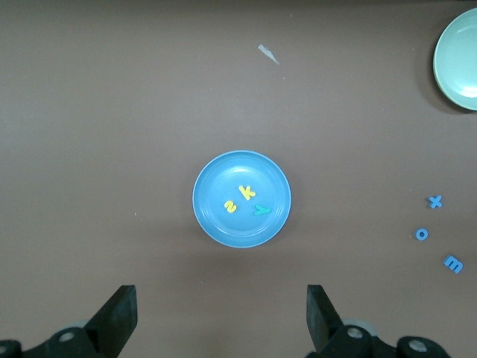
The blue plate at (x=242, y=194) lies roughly 43.4 cm from the fingertips.
